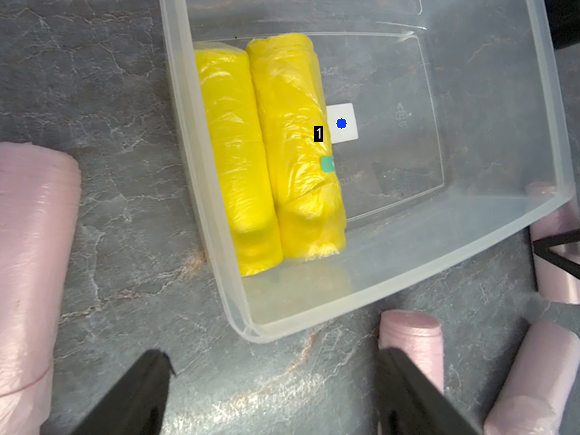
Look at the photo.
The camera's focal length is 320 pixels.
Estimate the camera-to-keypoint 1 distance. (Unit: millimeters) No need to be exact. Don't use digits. Two hundred eighty-three millimetres.
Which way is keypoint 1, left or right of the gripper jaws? Right.
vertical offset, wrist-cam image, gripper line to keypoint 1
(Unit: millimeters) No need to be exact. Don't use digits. Three millimetres up.
